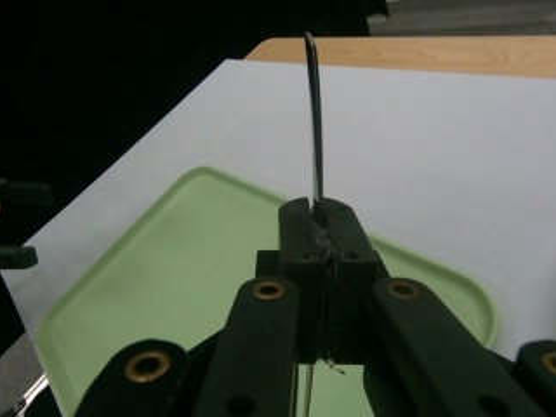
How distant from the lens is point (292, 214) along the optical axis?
106mm

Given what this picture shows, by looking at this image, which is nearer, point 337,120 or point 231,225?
point 231,225

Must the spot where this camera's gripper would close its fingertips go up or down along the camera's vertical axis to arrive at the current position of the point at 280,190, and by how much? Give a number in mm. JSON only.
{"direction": "up", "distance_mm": 26}

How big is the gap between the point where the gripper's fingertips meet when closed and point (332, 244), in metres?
0.027

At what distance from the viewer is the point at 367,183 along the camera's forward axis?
1.175ft

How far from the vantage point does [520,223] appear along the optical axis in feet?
0.892

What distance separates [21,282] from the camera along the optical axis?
1.652 ft

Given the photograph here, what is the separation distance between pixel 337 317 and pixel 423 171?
292mm

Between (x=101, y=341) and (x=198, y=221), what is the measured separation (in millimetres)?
154

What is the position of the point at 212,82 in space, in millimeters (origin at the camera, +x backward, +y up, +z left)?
(-646, 215, 111)

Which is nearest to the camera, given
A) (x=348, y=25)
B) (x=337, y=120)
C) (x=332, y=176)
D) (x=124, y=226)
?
(x=332, y=176)

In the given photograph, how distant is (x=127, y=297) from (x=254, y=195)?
0.172 meters

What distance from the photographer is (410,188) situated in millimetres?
333

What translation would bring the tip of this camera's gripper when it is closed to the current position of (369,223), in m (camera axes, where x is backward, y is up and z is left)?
(-0.216, -0.006, -0.070)

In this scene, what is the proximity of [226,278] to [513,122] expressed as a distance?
0.295m

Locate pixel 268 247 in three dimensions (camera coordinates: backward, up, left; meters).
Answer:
(-0.358, -0.037, 0.009)

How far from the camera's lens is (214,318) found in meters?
0.335

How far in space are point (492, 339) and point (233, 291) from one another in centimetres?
20.7

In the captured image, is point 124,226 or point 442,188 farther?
point 124,226

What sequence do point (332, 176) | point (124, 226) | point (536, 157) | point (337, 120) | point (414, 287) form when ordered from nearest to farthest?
point (414, 287)
point (536, 157)
point (332, 176)
point (337, 120)
point (124, 226)

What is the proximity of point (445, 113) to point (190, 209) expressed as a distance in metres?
0.296

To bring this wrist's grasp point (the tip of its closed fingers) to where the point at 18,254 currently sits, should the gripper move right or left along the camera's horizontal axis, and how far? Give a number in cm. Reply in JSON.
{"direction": "left", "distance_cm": 23.7}

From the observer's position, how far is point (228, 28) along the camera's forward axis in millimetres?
1205

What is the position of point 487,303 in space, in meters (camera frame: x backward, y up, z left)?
(-0.236, -0.060, -0.132)

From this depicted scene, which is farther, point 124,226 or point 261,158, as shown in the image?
point 124,226

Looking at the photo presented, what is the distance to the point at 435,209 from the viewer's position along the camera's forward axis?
0.310m

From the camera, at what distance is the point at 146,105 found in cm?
109.1
